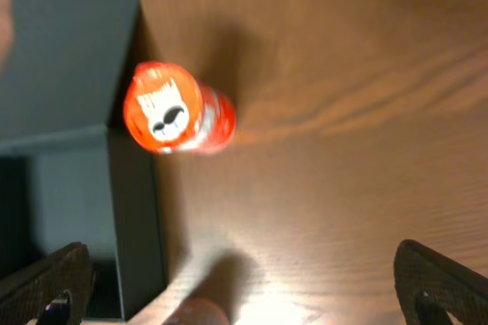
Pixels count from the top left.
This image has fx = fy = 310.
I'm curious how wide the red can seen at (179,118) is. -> around 7 cm
